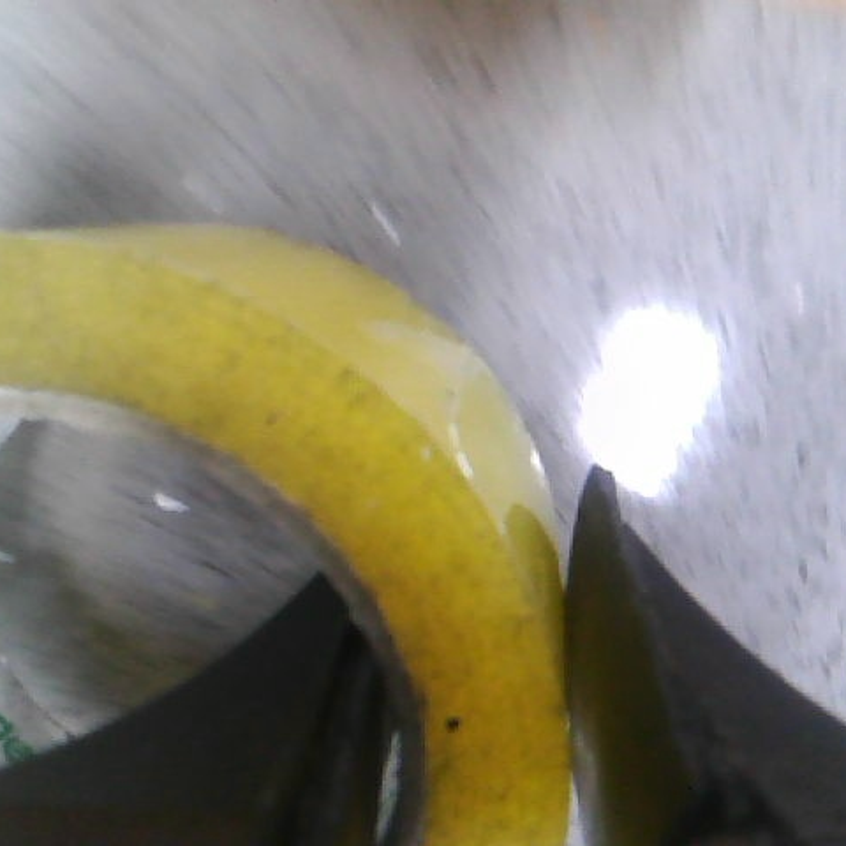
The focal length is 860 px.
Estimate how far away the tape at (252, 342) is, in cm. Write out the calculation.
Actual span ≈ 7.0 cm
Opposite edges: (60, 232), (563, 706)
Apparent span = sqrt((563 - 60)^2 + (706 - 232)^2) = 691 px
Depth = focal length * actual span / apparent span = 860 * 7.0 / 691 = 8.7 cm
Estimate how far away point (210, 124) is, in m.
0.16
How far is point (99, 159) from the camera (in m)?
0.16
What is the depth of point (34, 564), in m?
0.17
